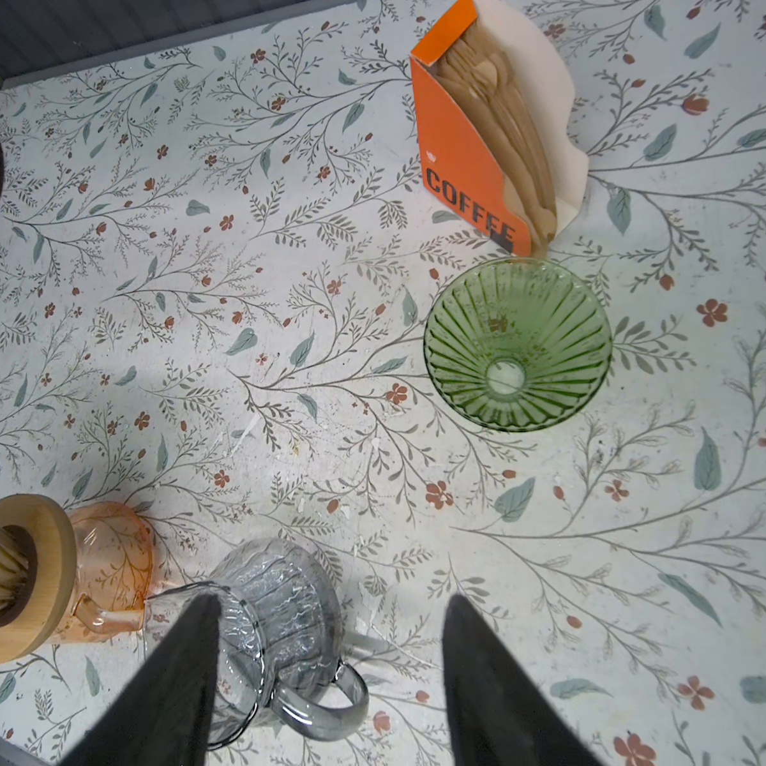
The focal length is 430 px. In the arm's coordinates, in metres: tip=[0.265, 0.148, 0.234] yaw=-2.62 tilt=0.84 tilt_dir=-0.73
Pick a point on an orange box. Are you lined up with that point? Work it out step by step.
Orange box: at (461, 173)
Going straight down, the gripper lands at: (436, 554)
Gap right in the image: about 0.043 m
Gap up in the image: about 0.239 m
Image right, in the arm's axes = (cos(yaw), sin(yaw)) = (cos(-2.62), sin(-2.62)) = (-0.867, -0.498)
Image up, in the arm's axes = (-sin(yaw), cos(yaw)) = (0.498, -0.867)
Move = gap right * image right + gap up * image up = 0.043 * (-0.867, -0.498) + 0.239 * (0.498, -0.867) = (0.082, -0.229) m
Goal = tip + move = (0.265, 0.148) + (0.082, -0.229) = (0.347, -0.081) m
Distance to move = sqrt(0.082^2 + (-0.229)^2) = 0.243 m
Lined up (within 0.02 m)? 0.243 >= 0.02, so no
